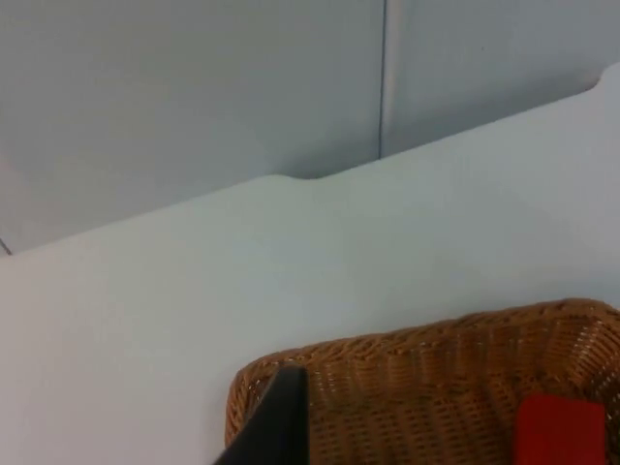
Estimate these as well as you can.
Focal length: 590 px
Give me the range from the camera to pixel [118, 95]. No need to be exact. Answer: 50 centimeters
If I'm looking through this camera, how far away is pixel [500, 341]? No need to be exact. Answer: 45 centimeters
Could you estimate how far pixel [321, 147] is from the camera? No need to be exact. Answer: 64 centimeters
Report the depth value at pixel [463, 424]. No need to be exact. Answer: 45 centimeters
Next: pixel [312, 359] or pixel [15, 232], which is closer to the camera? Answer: Pixel [312, 359]
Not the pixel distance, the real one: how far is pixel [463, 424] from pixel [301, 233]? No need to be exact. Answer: 24 centimeters
